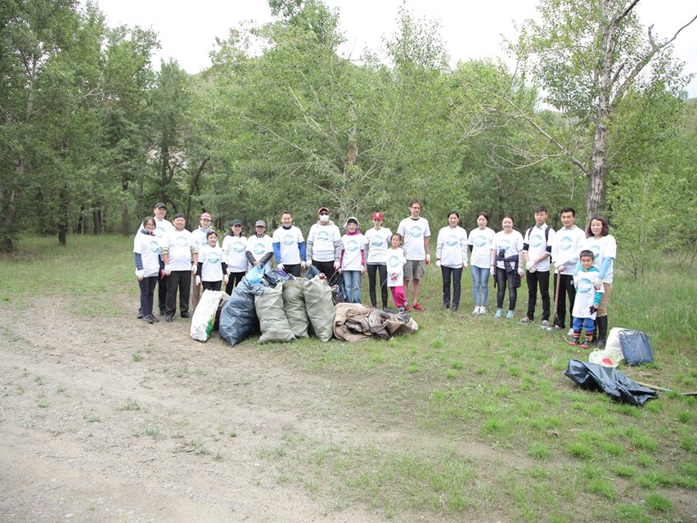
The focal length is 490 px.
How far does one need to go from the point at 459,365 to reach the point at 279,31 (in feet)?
28.7

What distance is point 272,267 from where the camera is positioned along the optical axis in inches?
401

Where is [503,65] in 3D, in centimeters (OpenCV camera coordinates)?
(399, -507, 1265)

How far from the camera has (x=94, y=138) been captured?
2234cm

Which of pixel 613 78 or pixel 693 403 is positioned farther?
pixel 613 78

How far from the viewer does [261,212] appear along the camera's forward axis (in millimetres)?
14804

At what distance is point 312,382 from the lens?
567 cm

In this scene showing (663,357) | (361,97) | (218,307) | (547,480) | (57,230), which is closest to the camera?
(547,480)

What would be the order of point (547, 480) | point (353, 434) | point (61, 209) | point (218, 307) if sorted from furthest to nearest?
point (61, 209) > point (218, 307) > point (353, 434) > point (547, 480)

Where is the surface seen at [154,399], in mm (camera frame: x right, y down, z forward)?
(-2033, 1445, 5067)

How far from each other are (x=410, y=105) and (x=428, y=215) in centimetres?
278

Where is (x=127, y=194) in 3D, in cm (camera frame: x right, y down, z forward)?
(-1062, -322, 2323)

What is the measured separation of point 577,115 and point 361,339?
38.3 ft

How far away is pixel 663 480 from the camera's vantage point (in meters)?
3.60

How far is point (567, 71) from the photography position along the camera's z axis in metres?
12.5

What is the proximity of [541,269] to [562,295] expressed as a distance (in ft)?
1.76

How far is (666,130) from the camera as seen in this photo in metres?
14.0

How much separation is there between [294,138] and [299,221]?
195 centimetres

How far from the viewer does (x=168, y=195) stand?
32597mm

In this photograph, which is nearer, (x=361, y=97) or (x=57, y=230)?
(x=361, y=97)

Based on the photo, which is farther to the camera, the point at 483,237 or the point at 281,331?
the point at 483,237

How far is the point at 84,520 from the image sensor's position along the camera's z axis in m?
3.03

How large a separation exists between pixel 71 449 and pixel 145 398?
46.6 inches
